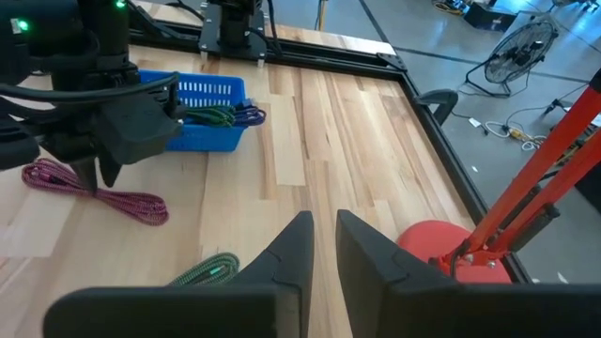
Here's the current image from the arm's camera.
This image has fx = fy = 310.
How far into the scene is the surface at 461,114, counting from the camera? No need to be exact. Its depth is about 2.40 m.
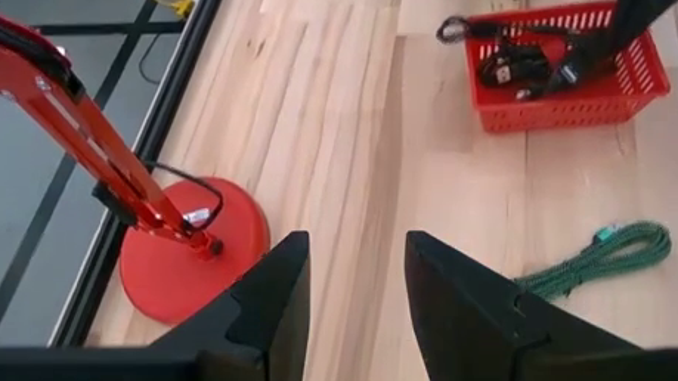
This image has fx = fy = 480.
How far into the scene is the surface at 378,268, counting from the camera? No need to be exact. Its depth is about 0.43 m.
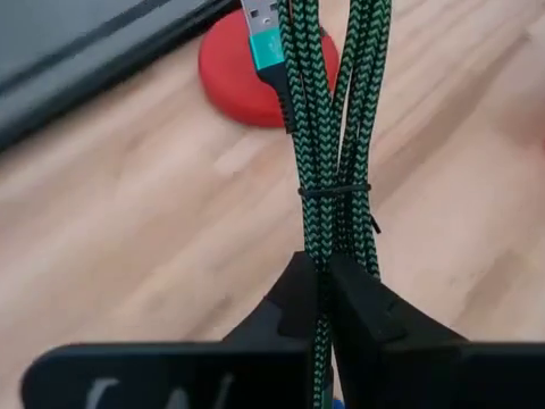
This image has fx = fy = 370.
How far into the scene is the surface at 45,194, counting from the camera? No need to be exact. Its depth is about 0.34 m.
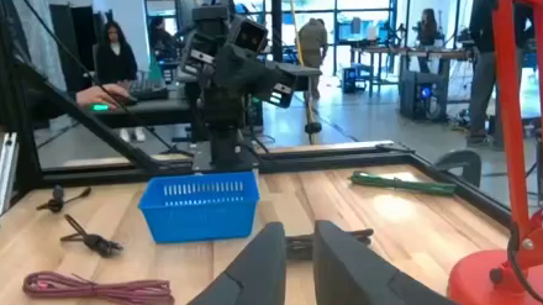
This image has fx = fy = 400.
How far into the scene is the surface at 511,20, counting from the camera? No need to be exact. Its depth is about 0.30 m.
